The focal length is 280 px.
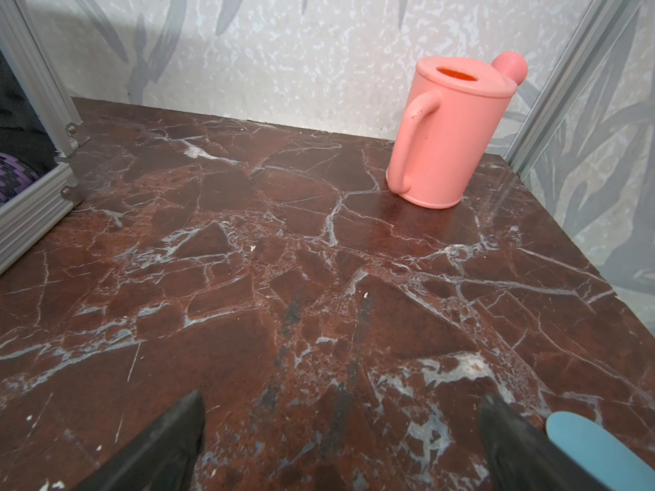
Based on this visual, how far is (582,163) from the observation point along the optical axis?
1.192ft

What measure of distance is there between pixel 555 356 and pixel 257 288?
232 mm

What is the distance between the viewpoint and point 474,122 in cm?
24.8

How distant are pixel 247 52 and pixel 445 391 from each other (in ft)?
1.437

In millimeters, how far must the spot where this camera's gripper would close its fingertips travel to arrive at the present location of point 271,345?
99

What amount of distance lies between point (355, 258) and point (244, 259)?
0.095 meters

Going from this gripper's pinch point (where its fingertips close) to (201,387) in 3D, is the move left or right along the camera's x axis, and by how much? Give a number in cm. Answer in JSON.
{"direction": "left", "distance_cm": 7.7}

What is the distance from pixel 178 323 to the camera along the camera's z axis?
0.615 feet

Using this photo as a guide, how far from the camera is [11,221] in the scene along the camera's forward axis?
0.197m

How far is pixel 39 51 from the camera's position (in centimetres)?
21.1

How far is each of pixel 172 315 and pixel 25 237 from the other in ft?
0.411

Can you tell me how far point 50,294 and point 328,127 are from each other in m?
0.379

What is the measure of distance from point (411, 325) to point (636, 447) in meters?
0.150

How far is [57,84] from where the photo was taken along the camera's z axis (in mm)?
227

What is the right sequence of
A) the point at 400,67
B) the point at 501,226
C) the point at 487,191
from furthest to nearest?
the point at 400,67
the point at 487,191
the point at 501,226

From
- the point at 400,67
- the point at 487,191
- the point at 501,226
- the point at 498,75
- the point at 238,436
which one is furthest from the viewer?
the point at 400,67

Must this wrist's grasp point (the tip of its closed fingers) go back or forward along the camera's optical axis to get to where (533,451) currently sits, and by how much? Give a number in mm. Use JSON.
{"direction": "back", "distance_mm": 28}

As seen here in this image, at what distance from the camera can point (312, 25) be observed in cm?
36.4

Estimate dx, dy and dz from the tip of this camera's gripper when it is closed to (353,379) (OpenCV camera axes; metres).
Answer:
(0.013, 0.028, 0.081)

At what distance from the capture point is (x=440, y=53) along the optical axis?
0.380 meters

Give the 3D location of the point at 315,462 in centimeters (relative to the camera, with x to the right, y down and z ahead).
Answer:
(-0.6, 10.6, 14.4)

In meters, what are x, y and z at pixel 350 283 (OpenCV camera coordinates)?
(0.019, 0.030, 0.227)

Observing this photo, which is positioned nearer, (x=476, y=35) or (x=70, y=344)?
(x=70, y=344)

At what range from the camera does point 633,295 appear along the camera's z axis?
0.290 metres

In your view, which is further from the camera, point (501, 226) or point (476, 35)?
point (476, 35)

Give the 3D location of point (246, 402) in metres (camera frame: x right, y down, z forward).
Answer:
(-0.046, 0.084, 0.160)

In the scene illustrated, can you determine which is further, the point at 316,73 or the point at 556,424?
the point at 316,73
